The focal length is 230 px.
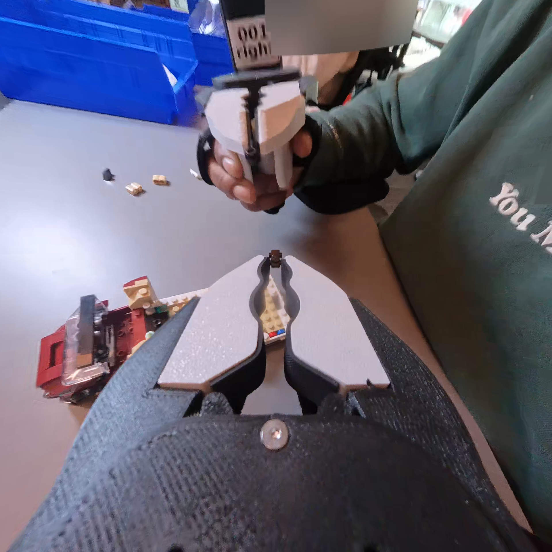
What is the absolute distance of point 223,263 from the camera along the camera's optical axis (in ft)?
0.858

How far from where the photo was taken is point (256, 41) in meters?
0.191

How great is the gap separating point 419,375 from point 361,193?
13.68 inches

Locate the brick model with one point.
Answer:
(98, 337)

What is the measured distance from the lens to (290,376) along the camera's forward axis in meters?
0.075

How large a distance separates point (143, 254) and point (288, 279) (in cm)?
20.7

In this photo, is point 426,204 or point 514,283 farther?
point 426,204

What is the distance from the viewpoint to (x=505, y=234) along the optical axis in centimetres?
19.1

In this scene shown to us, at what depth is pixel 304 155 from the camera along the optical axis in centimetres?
17.0

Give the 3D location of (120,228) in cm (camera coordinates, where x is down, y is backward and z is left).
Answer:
(-5.4, -26.6, 17.8)

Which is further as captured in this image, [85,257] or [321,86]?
[321,86]

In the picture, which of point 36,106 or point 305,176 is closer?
point 305,176

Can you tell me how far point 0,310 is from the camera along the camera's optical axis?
195 mm

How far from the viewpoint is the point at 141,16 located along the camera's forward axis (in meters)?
0.441

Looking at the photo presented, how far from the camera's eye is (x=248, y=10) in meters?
0.174

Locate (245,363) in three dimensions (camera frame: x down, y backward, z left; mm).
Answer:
(26, -69, 9)

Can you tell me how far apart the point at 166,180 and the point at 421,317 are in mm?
368

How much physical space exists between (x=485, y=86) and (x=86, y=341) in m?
0.399
